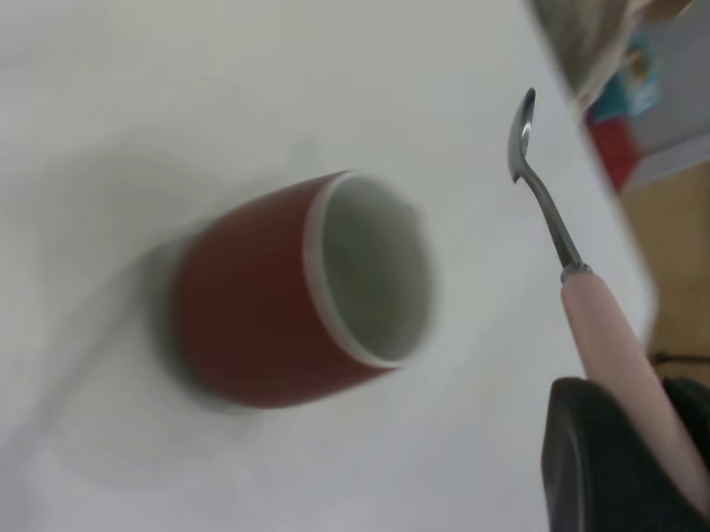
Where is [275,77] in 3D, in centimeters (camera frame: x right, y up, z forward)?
(-4.8, 10.8, 37.4)

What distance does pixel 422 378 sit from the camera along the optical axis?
1.343ft

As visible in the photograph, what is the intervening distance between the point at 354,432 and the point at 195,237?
0.132 m

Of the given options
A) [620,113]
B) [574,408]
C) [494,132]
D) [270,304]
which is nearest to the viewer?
[574,408]

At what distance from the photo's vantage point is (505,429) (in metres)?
0.470

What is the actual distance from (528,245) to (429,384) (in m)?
0.201

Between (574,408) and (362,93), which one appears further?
(362,93)

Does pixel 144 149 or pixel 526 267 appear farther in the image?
pixel 526 267

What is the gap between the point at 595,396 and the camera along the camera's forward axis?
112 mm

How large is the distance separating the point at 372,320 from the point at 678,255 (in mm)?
2120

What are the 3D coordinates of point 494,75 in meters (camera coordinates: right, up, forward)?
(0.115, 0.173, 0.596)

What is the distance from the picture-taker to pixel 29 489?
0.233m

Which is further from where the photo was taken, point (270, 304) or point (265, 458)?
point (265, 458)

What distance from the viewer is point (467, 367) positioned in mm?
451

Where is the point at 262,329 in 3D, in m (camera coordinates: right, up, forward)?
(-0.037, -0.021, 0.251)

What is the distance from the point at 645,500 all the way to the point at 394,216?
0.661 ft

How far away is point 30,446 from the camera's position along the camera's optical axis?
0.775 feet

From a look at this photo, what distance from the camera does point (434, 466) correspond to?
40.0cm

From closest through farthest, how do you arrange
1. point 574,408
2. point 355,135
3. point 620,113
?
point 574,408 < point 355,135 < point 620,113

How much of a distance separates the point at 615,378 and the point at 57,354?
0.670 feet

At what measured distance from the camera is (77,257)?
0.865 feet

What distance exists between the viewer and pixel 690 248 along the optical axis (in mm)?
2132

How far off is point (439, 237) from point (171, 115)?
21.0 cm
